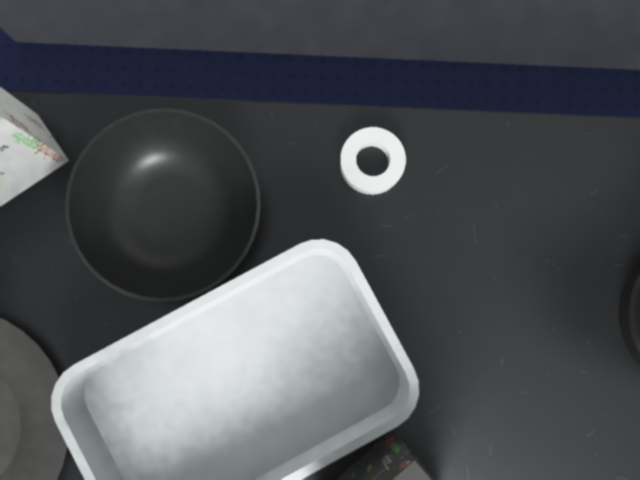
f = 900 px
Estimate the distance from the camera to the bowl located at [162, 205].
832 millimeters
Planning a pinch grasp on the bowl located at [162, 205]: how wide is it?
169 millimeters
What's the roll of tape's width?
59 millimeters
